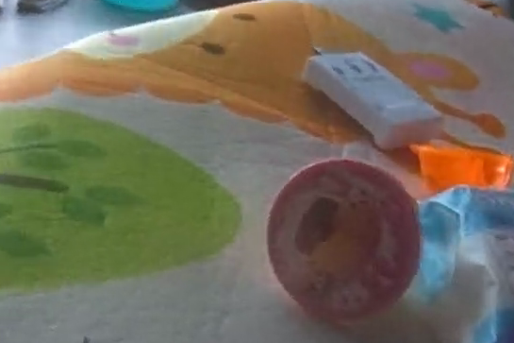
1. Give a pixel on the pink tape roll, and its distance along the optical axis in inches. If it isn't there, say "N/A".
[342, 239], 9.4 inches
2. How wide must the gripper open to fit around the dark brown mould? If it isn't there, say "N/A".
N/A
